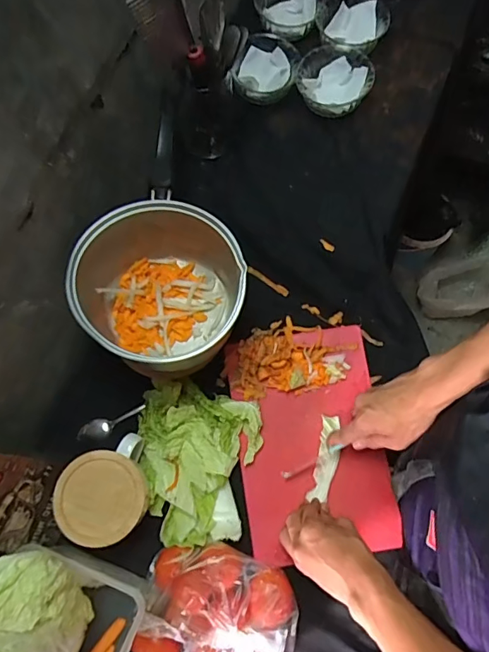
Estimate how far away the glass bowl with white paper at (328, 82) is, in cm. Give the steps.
Opposite edges: (295, 82), (374, 81)
Actual span ≈ 11.7 cm
Span in the image = √((374 − 295)² + (82 − 81)²) = 79 px
Focal length ≈ 470 px
Distance = focal length × actual span ÷ span in the image = 470 × 11.7 ÷ 79 = 69.6 cm
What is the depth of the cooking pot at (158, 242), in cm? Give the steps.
Opposite edges: (87, 229), (231, 334)
Actual span ≈ 22.1 cm
Span in the image = √((231 − 87)² + (334 − 229)²) = 178 px
Distance = focal length × actual span ÷ span in the image = 470 × 22.1 ÷ 178 = 58.4 cm
